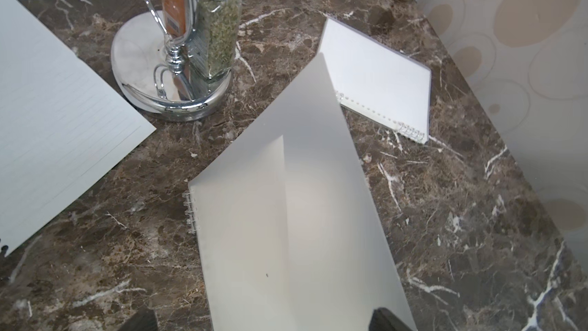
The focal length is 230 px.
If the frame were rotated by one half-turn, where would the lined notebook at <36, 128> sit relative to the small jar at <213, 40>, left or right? Right.
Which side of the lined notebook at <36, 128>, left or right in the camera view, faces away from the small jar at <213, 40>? Left.
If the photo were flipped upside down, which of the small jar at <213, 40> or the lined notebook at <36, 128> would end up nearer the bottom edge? The small jar.
